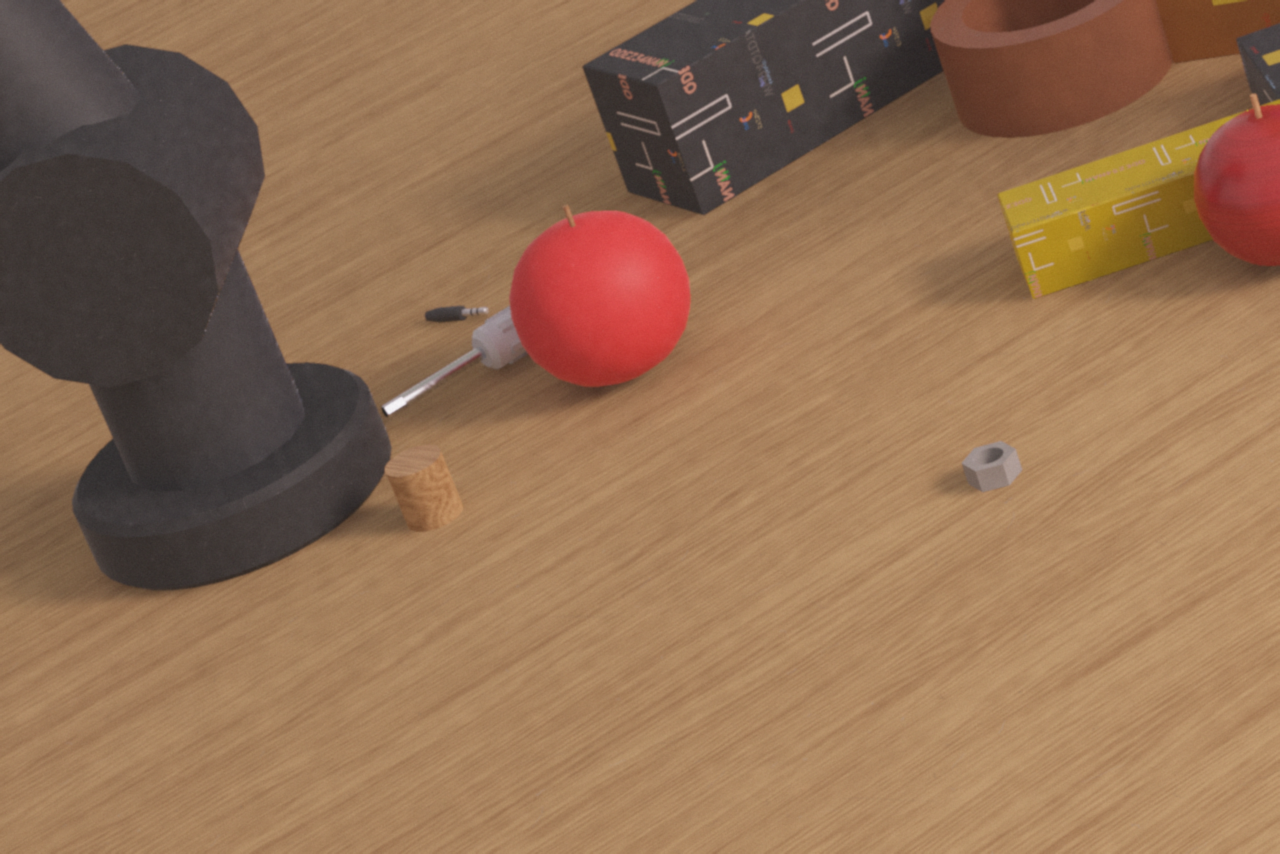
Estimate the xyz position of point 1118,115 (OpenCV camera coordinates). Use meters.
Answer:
(0.225, -0.146, 1.714)

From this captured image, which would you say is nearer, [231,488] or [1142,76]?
[231,488]

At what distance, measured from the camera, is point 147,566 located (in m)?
1.597

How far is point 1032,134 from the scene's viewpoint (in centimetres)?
172.5

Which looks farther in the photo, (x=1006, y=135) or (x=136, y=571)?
(x=1006, y=135)

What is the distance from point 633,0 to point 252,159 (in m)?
0.501

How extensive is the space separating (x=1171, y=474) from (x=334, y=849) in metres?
0.351

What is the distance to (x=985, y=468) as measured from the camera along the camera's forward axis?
56.57 inches

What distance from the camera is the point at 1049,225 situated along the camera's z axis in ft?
5.117

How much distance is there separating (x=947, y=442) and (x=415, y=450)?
9.47 inches

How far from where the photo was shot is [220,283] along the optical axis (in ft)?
5.057

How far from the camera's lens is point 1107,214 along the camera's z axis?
1.559 metres

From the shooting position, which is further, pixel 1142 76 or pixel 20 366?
pixel 20 366

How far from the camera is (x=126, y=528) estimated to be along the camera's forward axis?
5.229 ft

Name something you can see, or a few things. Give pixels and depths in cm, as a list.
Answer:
- plug (453, 313): 175.3 cm
- nut (992, 466): 143.6 cm

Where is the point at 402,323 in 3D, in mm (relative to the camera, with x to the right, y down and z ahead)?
(-116, -50, 1777)

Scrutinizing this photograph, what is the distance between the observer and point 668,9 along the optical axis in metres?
2.039

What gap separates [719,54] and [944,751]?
0.555 metres
